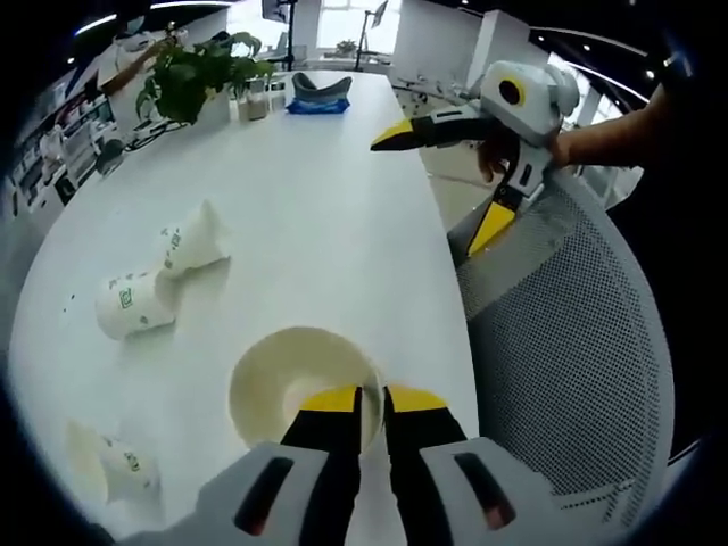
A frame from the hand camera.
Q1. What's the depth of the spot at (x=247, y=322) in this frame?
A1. Approximately 20.8 cm

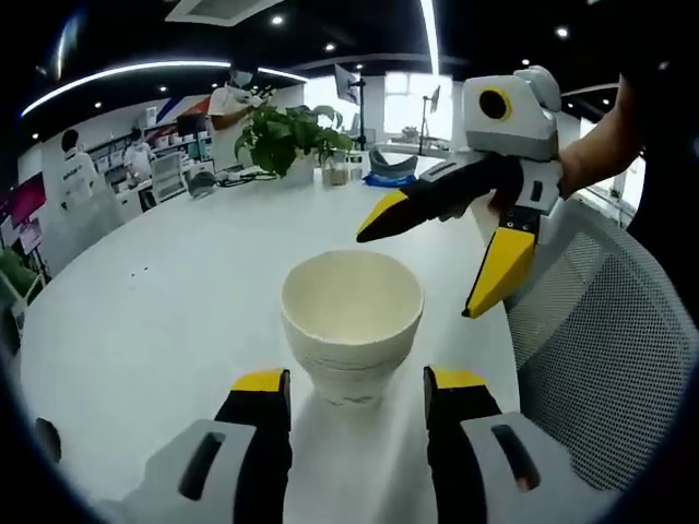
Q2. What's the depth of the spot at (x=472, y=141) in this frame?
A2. Approximately 15.9 cm

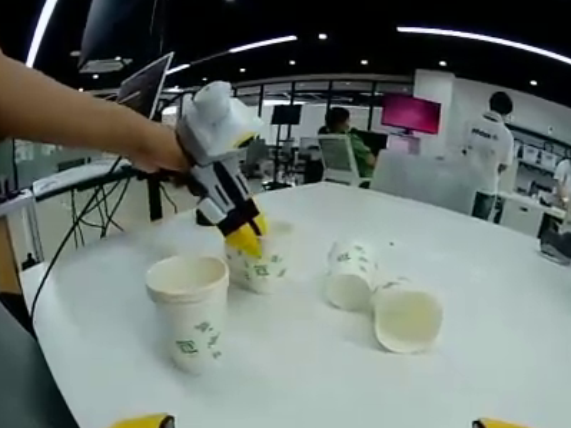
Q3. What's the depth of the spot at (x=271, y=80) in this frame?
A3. Approximately 516.1 cm

